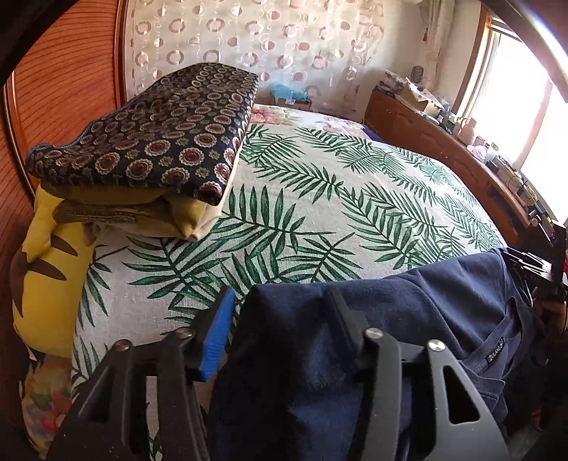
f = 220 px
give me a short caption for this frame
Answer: Navy garment on a bed
In terms of distance from the camera, does the spot at pixel (x=419, y=243) exceed the spot at pixel (x=183, y=332)?
Answer: Yes
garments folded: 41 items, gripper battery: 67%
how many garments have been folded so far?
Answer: 41 items
How far away from the viewer does the spot at pixel (x=231, y=151) sit (inches)?
Answer: Close to 5.7 inches.
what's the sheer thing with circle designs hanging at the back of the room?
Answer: a curtain
does the leafy bed cover seen at (x=302, y=199) sit further than 13 inches away from the lens
Answer: No
Which lies at a shorter distance from the camera: the spot at pixel (x=208, y=92) or the spot at pixel (x=365, y=177)?
Answer: The spot at pixel (x=208, y=92), it seems.
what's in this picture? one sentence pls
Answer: A wrist or gripper camera view of a bedroom, with dark navy clothing spread on a bed, a stack of folded or cushioned fabric to the left and a cluttered wooden surface by a bright window.
